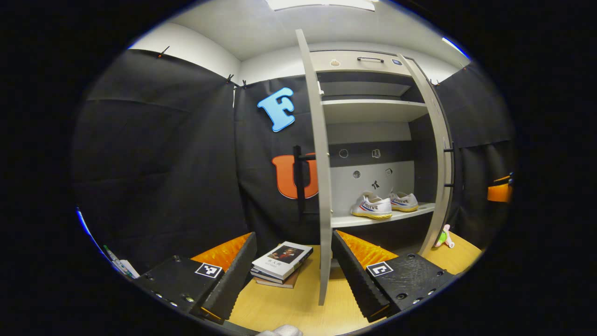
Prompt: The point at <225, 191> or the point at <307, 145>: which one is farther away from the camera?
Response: the point at <307, 145>

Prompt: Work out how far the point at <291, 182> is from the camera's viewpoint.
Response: 95.4 cm

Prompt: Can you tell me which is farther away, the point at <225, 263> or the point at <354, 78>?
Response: the point at <354, 78>

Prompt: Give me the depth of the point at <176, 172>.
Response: 56.4 cm

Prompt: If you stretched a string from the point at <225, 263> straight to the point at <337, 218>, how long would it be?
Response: 48.1 cm

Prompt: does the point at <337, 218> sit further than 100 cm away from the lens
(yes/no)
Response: no

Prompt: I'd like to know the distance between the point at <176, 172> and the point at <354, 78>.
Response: 94.4 cm

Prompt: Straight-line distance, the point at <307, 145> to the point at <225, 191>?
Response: 61.6 cm

